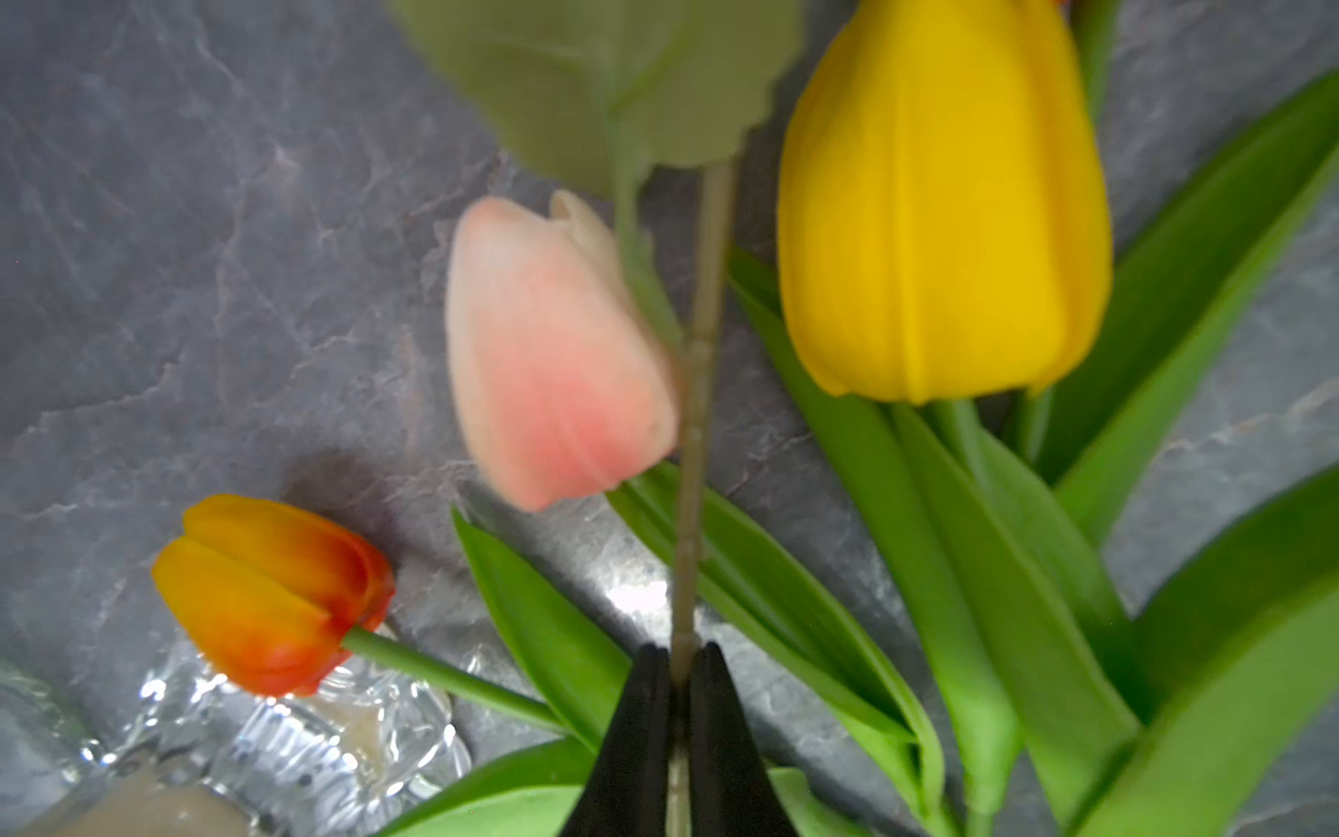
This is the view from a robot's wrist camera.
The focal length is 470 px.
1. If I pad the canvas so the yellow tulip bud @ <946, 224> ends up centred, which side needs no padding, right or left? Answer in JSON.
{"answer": "left"}
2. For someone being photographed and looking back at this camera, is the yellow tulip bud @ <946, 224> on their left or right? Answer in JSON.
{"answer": "left"}
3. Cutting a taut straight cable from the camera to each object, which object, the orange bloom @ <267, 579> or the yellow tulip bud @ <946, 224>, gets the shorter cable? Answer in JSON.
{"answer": "the yellow tulip bud"}
